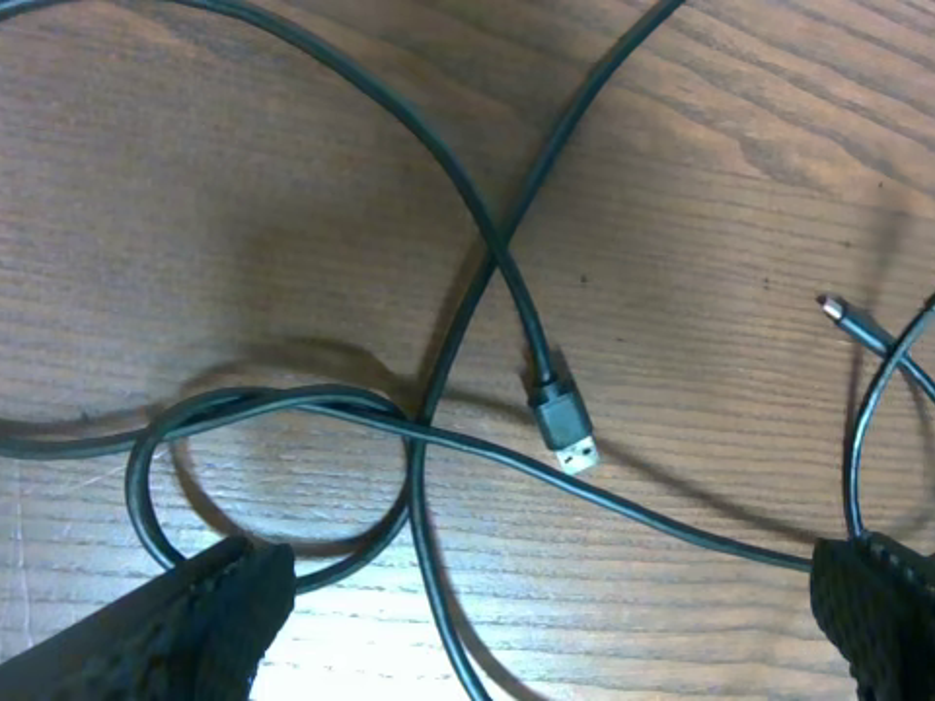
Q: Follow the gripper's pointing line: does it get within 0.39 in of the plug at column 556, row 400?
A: no
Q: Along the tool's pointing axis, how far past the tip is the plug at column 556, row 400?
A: 91 mm
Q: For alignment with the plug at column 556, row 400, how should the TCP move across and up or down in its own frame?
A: 1 mm right, 23 mm down
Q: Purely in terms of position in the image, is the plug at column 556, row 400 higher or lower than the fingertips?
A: higher
